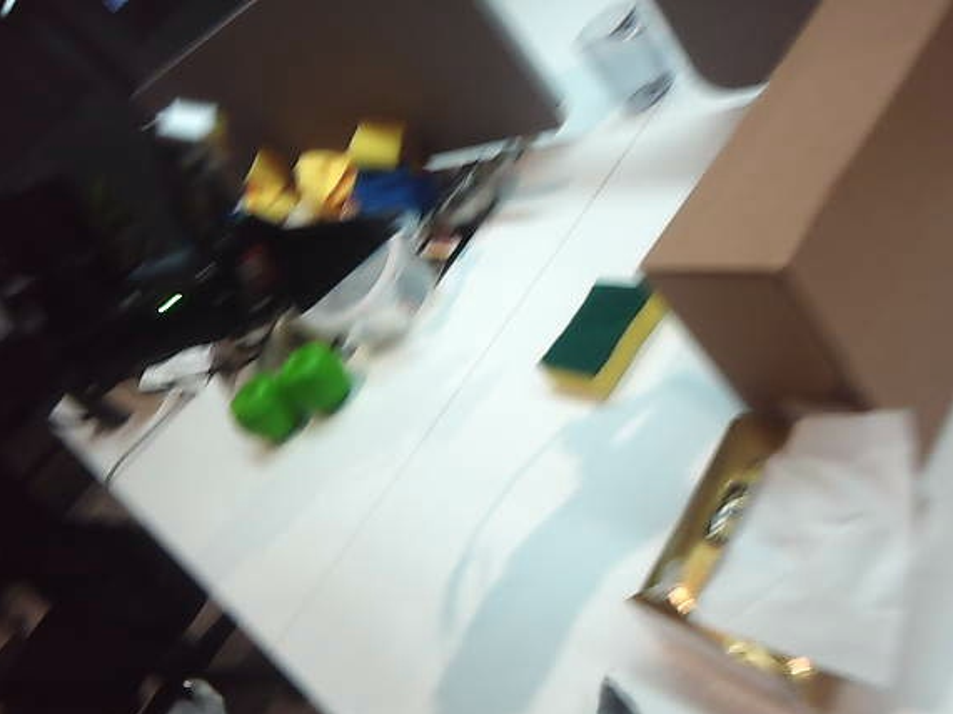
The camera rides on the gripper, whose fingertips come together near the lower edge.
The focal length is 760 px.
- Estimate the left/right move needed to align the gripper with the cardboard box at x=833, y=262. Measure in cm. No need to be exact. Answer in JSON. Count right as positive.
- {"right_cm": 16}
